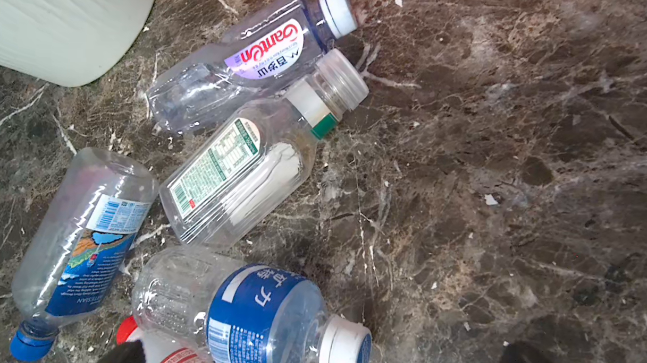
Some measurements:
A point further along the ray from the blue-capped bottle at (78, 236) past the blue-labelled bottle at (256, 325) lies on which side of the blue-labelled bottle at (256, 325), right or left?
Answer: Right.
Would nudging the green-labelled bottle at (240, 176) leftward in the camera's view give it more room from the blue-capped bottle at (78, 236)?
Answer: No.
